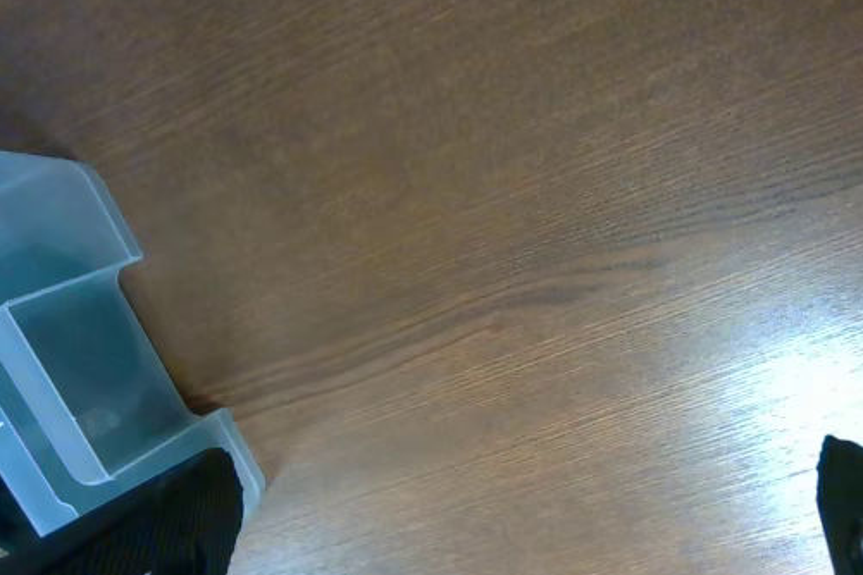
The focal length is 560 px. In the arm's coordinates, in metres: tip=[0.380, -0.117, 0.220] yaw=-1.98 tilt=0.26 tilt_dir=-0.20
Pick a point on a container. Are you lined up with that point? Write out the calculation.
Container: at (40, 309)
Where the gripper would land: (529, 267)
Gap right in the image ~ -0.238 m
Gap up in the image ~ -0.014 m
Image right, in the arm's axes = (cos(yaw), sin(yaw)) = (cos(-1.98), sin(-1.98)) = (-0.398, -0.917)
Image up, in the arm's axes = (-sin(yaw), cos(yaw)) = (0.917, -0.398)
Move = gap right * image right + gap up * image up = -0.238 * (-0.398, -0.917) + (-0.014) * (0.917, -0.398) = (0.082, 0.224) m
Target = tip + move = (0.380, -0.117) + (0.082, 0.224) = (0.462, 0.107) m
Distance to move = sqrt(0.082**2 + 0.224**2) = 0.239 m
Lined up (within 0.02 m)? 0.239 >= 0.02, so no
